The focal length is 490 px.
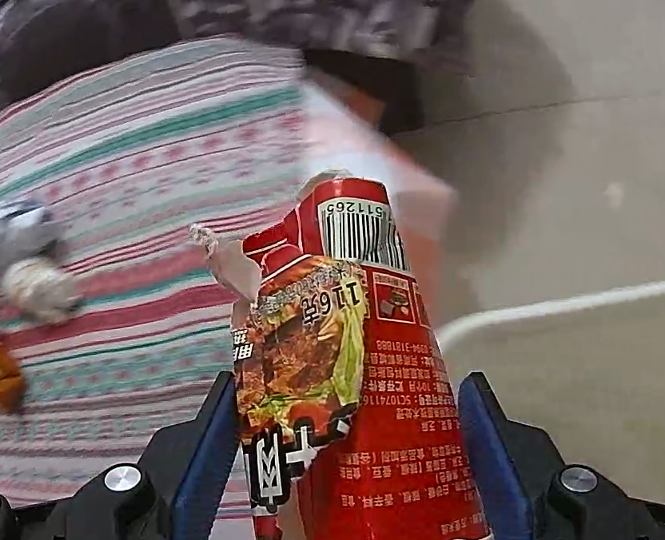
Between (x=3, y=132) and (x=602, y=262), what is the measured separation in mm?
703

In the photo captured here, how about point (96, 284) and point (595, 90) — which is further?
point (595, 90)

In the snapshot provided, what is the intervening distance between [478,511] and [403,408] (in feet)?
0.097

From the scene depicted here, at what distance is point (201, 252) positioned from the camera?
0.945 ft

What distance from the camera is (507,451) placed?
0.083 meters

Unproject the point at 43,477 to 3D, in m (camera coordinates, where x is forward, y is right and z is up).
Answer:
(0.243, -0.176, -0.125)

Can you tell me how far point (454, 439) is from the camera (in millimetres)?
96

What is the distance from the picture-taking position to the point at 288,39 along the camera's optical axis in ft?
1.557

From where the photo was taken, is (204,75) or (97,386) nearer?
(97,386)

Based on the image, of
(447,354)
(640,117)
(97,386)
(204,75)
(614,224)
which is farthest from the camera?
(640,117)

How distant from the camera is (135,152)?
35.2cm

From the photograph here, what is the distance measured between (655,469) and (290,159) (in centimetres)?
37.1

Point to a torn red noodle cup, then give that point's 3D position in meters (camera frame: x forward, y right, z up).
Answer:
[363, 406], at (0.090, 0.006, -0.025)

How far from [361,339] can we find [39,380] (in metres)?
0.279

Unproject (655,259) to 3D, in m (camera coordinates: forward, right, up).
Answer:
(0.479, 0.370, 0.011)

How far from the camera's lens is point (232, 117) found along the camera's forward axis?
34.7 cm

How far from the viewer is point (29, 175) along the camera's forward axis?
1.242 ft

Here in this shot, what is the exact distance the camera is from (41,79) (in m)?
0.489
